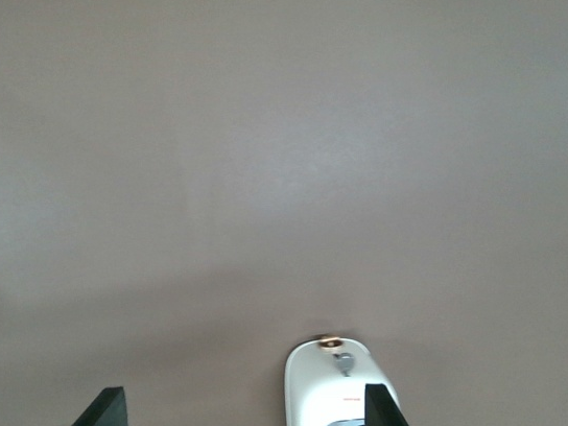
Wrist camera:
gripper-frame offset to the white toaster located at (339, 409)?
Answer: right by 9.7 cm / down by 18.4 cm / forward by 31.8 cm
